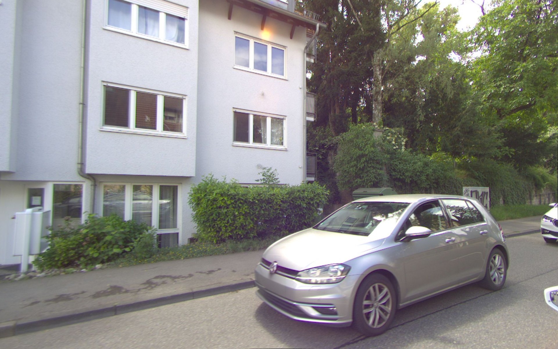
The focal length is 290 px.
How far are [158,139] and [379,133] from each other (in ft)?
25.9

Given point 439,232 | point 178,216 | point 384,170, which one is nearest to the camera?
point 439,232

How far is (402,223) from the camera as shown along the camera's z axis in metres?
3.55

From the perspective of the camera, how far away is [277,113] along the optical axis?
1091 centimetres

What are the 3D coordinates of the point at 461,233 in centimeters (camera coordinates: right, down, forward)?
(248, 75, 394)

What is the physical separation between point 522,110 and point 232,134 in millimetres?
19803

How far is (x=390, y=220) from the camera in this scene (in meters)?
4.73

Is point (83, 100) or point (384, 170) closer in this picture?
point (83, 100)

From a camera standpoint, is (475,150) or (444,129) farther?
(444,129)

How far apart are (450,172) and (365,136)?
17.1 feet

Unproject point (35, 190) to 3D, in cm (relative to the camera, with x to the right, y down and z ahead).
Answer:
(-732, 38, 852)

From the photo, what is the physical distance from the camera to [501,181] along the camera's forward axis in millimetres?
18349

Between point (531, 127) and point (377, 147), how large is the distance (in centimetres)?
1505

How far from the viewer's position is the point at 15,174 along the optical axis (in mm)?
7047

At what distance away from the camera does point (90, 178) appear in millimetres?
7725

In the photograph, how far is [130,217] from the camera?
25.1 ft

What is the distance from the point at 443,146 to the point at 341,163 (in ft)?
17.9

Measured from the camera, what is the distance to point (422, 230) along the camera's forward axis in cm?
334

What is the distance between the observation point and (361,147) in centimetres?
1124

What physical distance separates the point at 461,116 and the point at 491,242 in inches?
397

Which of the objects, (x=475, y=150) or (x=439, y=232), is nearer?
(x=439, y=232)

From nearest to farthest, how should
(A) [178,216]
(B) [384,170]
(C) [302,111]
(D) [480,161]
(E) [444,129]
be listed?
(A) [178,216], (C) [302,111], (B) [384,170], (E) [444,129], (D) [480,161]

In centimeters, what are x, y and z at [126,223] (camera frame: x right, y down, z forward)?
(-378, 110, 698)
